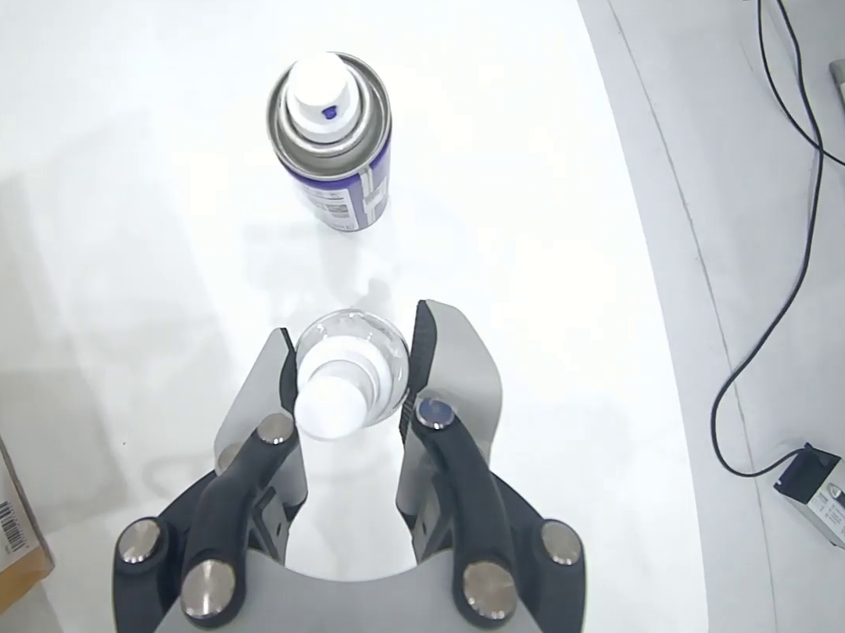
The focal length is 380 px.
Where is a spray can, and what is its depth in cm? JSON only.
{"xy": [327, 109], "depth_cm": 10.7}
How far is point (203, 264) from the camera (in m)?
0.225
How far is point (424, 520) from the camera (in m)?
0.083
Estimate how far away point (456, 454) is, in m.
0.079
